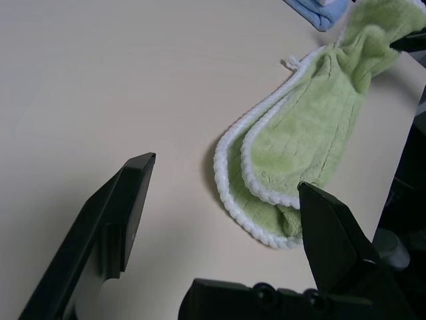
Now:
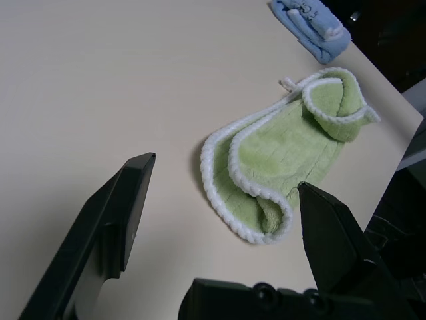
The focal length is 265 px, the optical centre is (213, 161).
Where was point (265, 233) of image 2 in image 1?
[288, 237]
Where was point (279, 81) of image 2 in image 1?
[282, 61]
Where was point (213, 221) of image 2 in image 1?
[232, 228]
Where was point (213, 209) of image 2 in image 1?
[232, 218]
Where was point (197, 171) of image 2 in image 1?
[212, 182]
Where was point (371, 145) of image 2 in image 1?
[380, 116]
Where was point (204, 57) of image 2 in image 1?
[199, 48]
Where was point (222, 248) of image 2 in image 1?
[247, 258]
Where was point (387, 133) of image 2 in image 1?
[395, 100]
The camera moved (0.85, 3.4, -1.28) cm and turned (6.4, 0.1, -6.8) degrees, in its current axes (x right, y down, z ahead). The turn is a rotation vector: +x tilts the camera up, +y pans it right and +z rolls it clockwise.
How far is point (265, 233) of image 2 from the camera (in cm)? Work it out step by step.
Same point in image 1: (288, 237)
Lens distortion: small
With the camera's turn undone = (288, 237) rotated by (-6.4, -0.1, 6.8) degrees = (279, 279)
Parallax in y = 279 - 233 = 46 px
Pixels from centre = 279 - 161 = 118 px
Depth = (focal length · move down - pixels from centre · move ahead) / parallax = (265 · 3.4 - 118 · (-1.28)) / 46 = (901 - (-151.04)) / 46 = 1052.04 / 46 = 22.9 cm
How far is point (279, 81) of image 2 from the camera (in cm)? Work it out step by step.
Same point in image 1: (282, 61)
Lens distortion: small
With the camera's turn undone = (282, 61) rotated by (-6.4, -0.1, 6.8) degrees = (289, 102)
Parallax in y = 102 - 81 = 21 px
Pixels from centre = 102 - 161 = -59 px
Depth = (focal length · move down - pixels from centre · move ahead) / parallax = (265 · 3.4 - (-59) · (-1.28)) / 21 = (901 - 75.52) / 21 = 825.48 / 21 = 39.3 cm
